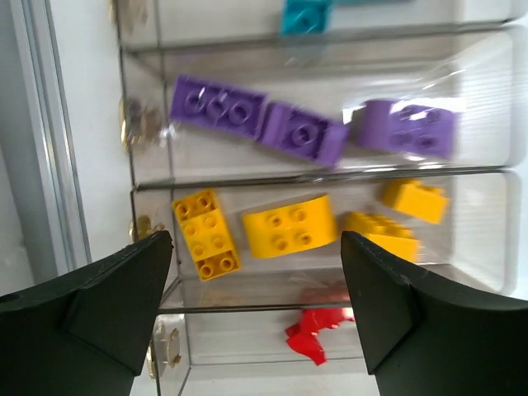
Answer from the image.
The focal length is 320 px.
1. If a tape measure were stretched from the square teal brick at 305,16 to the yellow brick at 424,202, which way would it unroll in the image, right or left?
right
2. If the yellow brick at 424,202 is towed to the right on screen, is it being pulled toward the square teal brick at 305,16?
no
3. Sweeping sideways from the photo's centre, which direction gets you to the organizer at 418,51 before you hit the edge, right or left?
right
